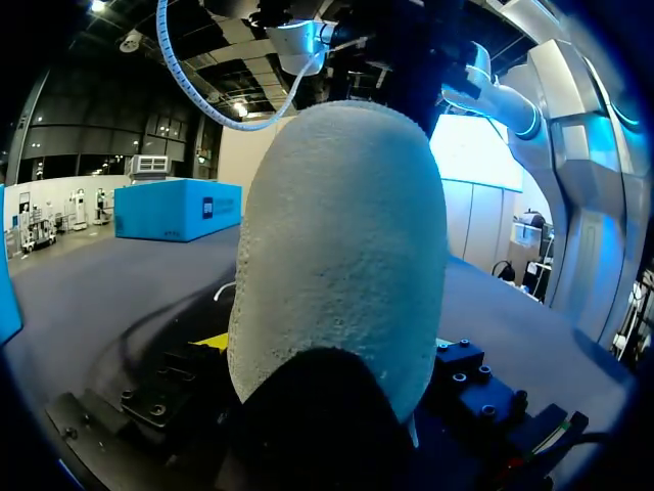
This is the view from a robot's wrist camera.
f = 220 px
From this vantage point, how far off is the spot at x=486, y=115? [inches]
roughly 13.2 in
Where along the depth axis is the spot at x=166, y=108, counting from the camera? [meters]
roughly 3.647 m
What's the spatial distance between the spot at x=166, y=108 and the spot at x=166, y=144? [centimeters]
roughly 106.6 cm
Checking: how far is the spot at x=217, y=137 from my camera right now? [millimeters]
roughly 5239 mm
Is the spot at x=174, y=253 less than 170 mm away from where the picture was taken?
no
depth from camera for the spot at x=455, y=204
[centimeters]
roughly 205.0 cm
